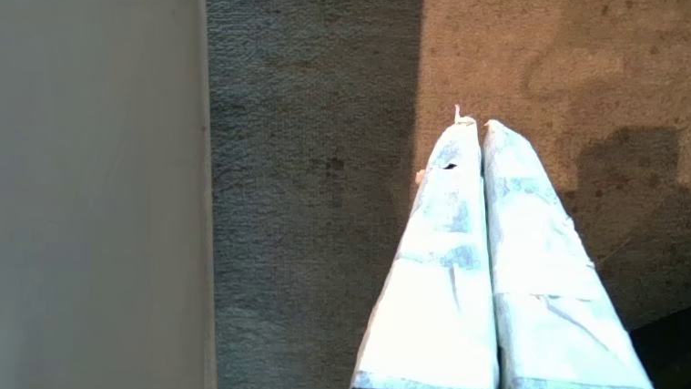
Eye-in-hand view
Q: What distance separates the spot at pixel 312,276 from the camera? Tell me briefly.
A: Estimated at 57.7 centimeters.
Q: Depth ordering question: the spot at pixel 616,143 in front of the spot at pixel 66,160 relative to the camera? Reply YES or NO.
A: NO.
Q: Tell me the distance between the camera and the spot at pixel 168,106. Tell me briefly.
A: The camera is 30.9 centimeters from the spot at pixel 168,106.
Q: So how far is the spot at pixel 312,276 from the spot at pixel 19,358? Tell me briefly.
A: They're about 38.7 centimeters apart.
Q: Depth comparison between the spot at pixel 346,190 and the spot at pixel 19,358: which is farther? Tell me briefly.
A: That's the spot at pixel 346,190.
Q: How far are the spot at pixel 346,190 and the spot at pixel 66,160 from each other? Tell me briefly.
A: Best guess: 34.6 centimeters.
